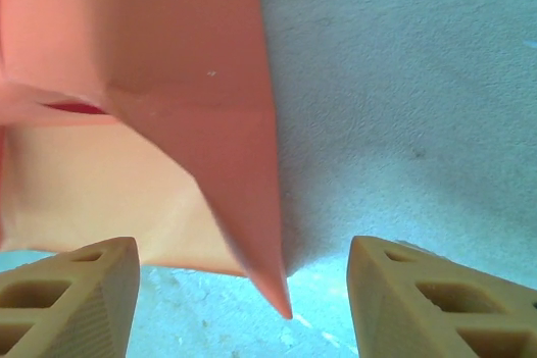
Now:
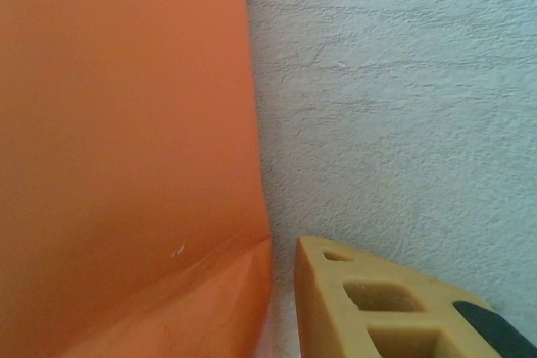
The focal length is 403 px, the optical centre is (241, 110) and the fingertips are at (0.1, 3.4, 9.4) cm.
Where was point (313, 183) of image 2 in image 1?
[294, 82]
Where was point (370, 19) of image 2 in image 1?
out of view
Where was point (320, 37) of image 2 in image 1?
out of view
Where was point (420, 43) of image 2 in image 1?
out of view
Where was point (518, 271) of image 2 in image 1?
[432, 125]
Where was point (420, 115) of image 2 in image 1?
[364, 23]
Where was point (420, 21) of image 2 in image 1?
out of view
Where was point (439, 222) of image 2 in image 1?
[380, 98]
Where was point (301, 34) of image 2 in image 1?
out of view
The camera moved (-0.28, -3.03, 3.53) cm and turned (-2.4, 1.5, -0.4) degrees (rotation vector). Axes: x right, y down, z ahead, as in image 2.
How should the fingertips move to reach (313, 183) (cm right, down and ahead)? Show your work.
Match in image 1: (294, 82)
Lens distortion: small
With the camera's turn undone = (294, 82) rotated by (2.4, -1.5, 0.4) degrees = (284, 65)
Disparity in y = 65 - 183 = -118 px
Pixels from centre = 65 - 110 = -45 px
Depth = (focal length * move down - pixels from centre * move ahead) / disparity = (403 * (-3.03) - (-45) * 3.53) / (-118) = (-1221.09 - (-158.85)) / (-118) = -1062.24 / (-118) = 9.0 cm
Right of the camera = (x - centre x) * depth / focal length = (313 - 241) * 9.0 / 403 = 1.6 cm
Down from the camera = (y - centre y) * depth / focal length = (183 - 110) * 9.0 / 403 = 1.6 cm
Offset = (right, down, depth) - fingertips = (1.6, 1.6, 9.0) - (0.1, 3.4, 9.4) = (1.5, -1.8, -0.4) cm
Between the fingers? maybe
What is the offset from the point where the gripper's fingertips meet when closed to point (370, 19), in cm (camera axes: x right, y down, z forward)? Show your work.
Match in image 1: out of view, so can't triangulate
Depth by eye ~ 8.0 cm
Right of the camera = (x - centre x) * depth / focal length = (370 - 241) * 8.0 / 403 = 2.6 cm
Down from the camera = (y - centre y) * depth / focal length = (19 - 110) * 8.0 / 403 = -1.8 cm
Offset = (right, down, depth) - fingertips = (2.6, -1.8, 8.0) - (0.1, 3.4, 9.4) = (2.5, -5.2, -1.4) cm
Between the fingers? no
